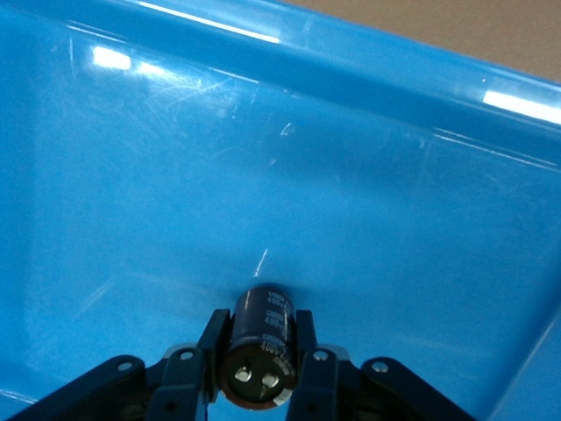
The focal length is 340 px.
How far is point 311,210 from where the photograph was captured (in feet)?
0.509

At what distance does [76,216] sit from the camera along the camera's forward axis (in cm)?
16.5

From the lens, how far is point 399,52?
4.23 inches

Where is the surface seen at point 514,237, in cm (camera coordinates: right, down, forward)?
(10.4, 1.0, 15.1)

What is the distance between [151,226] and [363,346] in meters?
0.123

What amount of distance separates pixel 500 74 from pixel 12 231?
223mm

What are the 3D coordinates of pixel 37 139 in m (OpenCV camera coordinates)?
(-0.113, -0.034, 0.155)

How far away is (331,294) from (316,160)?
66 mm

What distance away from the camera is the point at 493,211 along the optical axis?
14.8cm

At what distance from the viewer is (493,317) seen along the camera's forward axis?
16.4cm

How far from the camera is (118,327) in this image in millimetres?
184

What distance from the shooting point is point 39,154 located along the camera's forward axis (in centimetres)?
15.7

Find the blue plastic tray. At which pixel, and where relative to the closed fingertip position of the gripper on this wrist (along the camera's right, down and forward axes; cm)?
(264,158), offset (0.2, -8.7, -1.5)

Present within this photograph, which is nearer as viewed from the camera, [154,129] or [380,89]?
[380,89]

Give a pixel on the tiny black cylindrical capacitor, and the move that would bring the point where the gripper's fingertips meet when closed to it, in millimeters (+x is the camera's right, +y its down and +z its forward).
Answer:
(260, 345), offset (2, -14, -39)

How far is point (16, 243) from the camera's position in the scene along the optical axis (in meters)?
0.173

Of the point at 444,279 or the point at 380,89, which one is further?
the point at 444,279

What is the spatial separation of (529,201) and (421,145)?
0.177 feet
